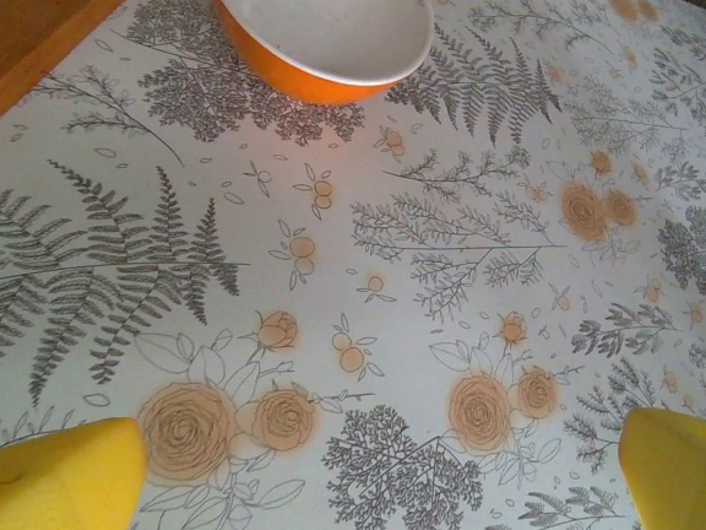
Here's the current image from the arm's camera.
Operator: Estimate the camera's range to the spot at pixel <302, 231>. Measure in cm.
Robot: 24.8 cm.
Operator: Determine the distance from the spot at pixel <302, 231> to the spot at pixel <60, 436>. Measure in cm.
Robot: 17.0 cm.
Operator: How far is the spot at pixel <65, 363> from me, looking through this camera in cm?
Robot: 19.1 cm.
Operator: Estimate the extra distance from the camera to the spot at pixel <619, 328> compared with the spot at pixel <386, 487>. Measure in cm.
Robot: 9.1 cm.
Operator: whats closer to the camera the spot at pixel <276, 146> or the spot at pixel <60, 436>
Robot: The spot at pixel <60, 436>.
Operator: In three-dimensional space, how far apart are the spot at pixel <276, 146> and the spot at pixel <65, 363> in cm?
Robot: 14.2 cm.
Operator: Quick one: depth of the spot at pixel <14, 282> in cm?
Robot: 19.3 cm.
